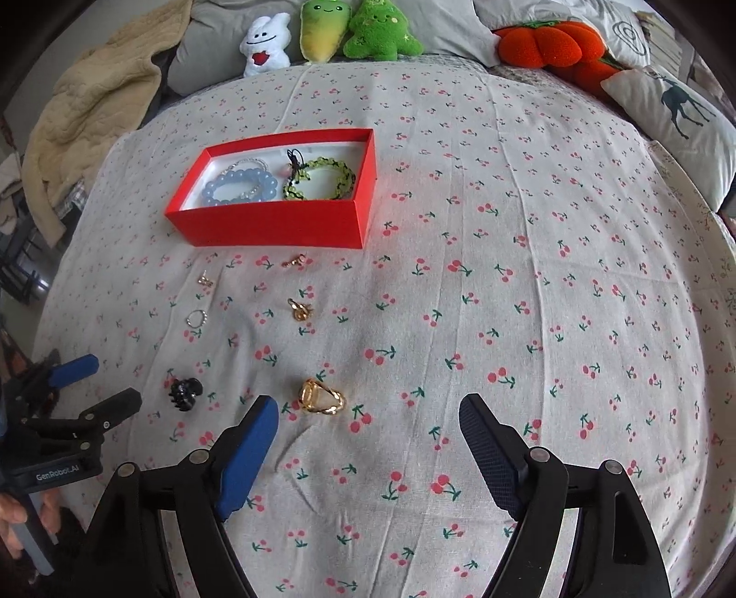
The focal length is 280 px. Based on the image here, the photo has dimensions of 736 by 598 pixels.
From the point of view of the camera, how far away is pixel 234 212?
0.19 metres

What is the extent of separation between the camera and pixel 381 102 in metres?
0.29

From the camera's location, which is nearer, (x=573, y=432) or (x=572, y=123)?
(x=573, y=432)

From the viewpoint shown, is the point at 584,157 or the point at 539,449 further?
the point at 584,157

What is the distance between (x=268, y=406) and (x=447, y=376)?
0.11m

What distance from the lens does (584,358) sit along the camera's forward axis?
0.534ft

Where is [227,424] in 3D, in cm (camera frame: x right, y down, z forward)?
(-9.6, 6.8, 16.7)

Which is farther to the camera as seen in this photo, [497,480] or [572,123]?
[572,123]

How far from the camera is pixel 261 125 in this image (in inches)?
12.47

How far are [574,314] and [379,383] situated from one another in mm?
157

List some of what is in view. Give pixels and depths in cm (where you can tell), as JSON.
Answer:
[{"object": "green stone", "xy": [321, 398], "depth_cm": 16.1}, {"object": "orange pumpkin cushion", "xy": [552, 46]}, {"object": "blue bead bracelet", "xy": [239, 183]}, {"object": "deer-print pillow", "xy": [680, 115]}, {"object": "beige blanket", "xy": [83, 115]}, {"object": "red box", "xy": [275, 226], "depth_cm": 20.3}]

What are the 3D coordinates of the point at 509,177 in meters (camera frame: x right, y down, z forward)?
(0.145, -0.151, 0.241)

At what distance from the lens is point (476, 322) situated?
18.2cm

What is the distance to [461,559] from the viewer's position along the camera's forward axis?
0.11 metres

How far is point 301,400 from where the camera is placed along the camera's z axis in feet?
0.51

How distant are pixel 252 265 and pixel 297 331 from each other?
8.0cm

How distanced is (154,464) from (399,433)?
0.18 meters

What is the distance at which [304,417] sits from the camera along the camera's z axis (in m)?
0.17
